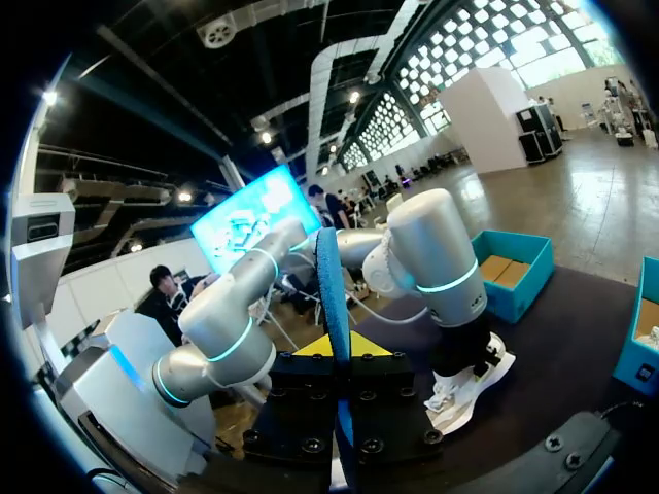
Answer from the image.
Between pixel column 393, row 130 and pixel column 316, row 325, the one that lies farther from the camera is pixel column 393, row 130.
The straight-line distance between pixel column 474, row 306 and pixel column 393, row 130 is 7.86 m.
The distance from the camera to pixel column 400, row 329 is 0.83 m.
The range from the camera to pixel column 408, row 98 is 5.76 m.
